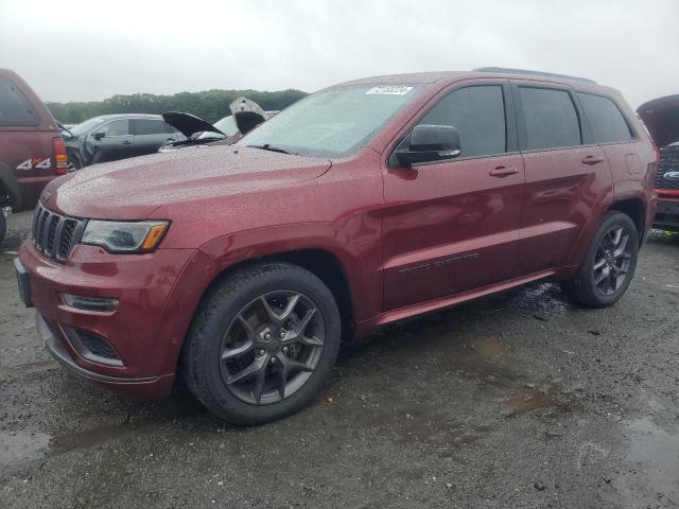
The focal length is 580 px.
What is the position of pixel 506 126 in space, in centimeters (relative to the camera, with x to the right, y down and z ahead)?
(107, -82, 371)

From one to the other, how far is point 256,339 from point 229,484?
25.2 inches

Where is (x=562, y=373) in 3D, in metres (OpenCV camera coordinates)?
(1.33, 0.71, 3.44)

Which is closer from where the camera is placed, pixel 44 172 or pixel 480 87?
pixel 480 87

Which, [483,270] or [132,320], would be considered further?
[483,270]

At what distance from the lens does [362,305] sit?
10.0 ft

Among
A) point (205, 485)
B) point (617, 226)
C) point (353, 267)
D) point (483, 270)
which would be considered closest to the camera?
point (205, 485)

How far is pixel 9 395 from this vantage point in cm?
307

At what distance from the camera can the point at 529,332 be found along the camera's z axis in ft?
13.4

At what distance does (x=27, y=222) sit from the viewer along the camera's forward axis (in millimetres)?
7984

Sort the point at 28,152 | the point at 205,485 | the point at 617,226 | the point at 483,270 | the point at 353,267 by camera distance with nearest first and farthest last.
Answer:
the point at 205,485, the point at 353,267, the point at 483,270, the point at 617,226, the point at 28,152

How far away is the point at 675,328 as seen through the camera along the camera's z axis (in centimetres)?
423

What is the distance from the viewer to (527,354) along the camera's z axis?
3.71m

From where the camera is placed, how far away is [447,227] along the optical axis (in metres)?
3.27

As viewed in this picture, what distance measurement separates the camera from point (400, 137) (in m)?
3.14

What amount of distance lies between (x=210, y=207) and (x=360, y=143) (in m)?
0.99

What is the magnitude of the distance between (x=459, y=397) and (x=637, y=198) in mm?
2487

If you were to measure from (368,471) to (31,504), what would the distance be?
1.34 meters

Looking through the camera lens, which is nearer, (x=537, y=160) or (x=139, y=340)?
(x=139, y=340)

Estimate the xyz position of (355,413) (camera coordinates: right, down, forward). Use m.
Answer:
(0.08, 0.81, 2.95)

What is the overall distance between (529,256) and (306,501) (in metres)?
2.28

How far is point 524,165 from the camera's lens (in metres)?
3.68

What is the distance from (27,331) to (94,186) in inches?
68.3
